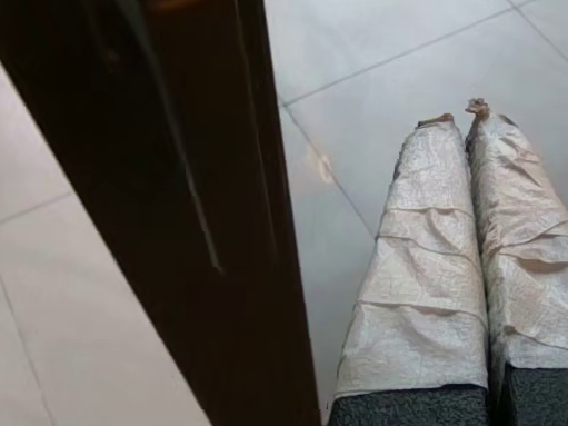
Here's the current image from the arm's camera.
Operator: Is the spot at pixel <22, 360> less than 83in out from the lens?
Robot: yes
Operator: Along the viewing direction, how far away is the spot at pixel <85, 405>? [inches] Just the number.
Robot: 49.5
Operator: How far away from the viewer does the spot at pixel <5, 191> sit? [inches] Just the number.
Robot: 58.3
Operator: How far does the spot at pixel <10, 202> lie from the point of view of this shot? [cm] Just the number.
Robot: 146.6
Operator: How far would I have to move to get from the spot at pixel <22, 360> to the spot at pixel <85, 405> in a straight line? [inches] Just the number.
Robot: 5.4
